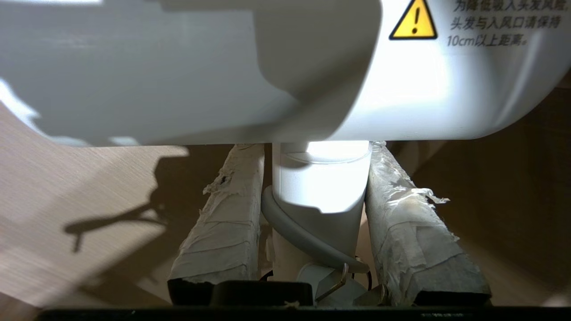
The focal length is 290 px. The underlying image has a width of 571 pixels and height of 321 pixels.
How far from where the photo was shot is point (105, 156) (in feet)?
0.56

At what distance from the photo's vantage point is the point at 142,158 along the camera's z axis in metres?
0.18

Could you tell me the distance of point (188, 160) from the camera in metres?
0.18
